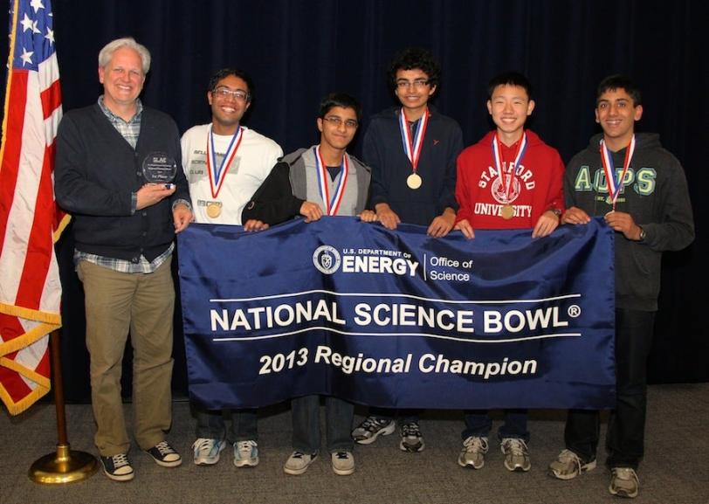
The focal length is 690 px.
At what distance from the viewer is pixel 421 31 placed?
4676 mm

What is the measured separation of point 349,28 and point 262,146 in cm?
149

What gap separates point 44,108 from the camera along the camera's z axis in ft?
10.7

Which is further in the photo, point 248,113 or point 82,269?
point 248,113

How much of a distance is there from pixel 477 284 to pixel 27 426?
277 centimetres

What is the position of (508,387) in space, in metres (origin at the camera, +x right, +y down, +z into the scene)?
(0.74, 0.65, 3.31)

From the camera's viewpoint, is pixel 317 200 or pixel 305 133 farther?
pixel 305 133

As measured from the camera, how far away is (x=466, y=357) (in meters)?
3.31

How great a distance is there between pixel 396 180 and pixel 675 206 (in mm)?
1352

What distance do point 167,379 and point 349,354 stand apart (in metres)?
1.01

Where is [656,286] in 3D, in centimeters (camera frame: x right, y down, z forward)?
(143, 17, 325)

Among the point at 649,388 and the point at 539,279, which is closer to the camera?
the point at 539,279

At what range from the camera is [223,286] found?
3.24 m

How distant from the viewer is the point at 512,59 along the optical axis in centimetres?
477

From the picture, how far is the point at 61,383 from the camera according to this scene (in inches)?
134

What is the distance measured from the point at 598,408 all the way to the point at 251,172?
2058 mm

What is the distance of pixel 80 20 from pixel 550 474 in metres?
3.82

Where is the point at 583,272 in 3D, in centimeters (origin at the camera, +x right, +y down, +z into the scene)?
(109, 10, 327)

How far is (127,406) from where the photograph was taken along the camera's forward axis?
4504 millimetres

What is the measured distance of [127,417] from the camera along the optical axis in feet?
14.0

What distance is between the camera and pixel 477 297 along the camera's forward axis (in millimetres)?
3289
